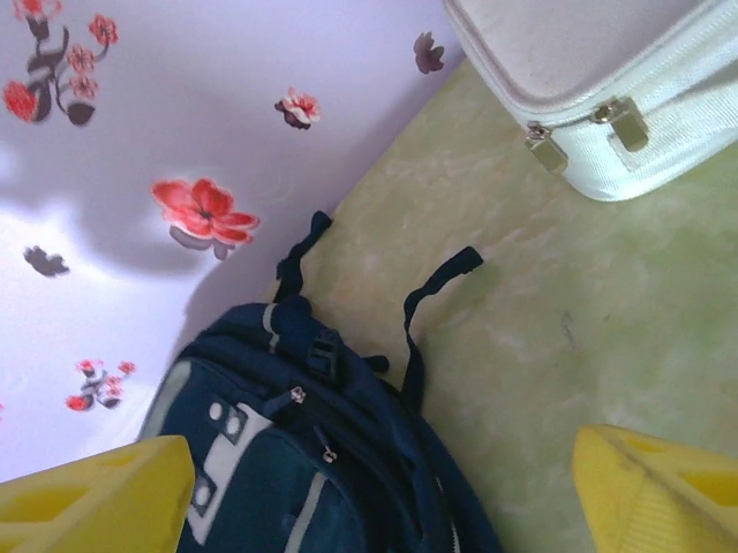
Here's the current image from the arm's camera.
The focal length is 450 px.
### Depth of pixel (657,398) from the viewer? Give it in cm. Round it. Don't use digits.
Twenty-two centimetres.

### Need the farther of pixel (385,430) and pixel (36,63) from the camera.
Pixel (36,63).

### i need the depth for pixel (569,490)
Give it in cm. Round it. Don't use digits.
Twenty-three centimetres.

### which is nearer, pixel (360,229) or pixel (426,419)
Pixel (426,419).

### Length of the straight line joining pixel (15,349) and pixel (569,490)? Give it in cm. Round it. Don't use digits.
Sixty-one centimetres.

### Camera-to-pixel (15,349) range? Give it in cm. Round it. Don't use digits.
Fifty-three centimetres.

